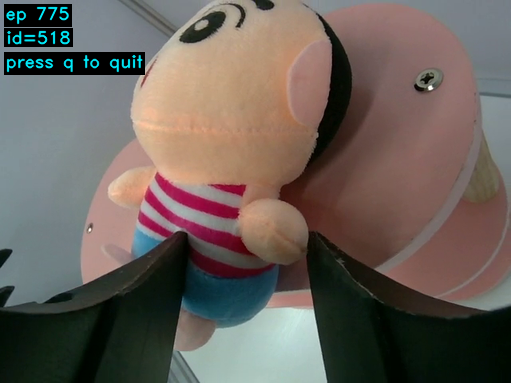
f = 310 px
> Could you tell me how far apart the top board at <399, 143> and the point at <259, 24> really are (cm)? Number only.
8.2
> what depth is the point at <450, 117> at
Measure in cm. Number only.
13.3
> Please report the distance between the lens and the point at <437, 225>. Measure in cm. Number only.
13.4
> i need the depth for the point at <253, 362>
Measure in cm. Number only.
58.5
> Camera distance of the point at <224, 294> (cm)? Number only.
13.5
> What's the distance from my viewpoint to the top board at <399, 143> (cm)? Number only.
14.4
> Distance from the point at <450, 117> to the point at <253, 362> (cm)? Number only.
57.9
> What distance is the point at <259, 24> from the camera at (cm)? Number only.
12.3
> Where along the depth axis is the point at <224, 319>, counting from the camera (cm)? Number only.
14.0
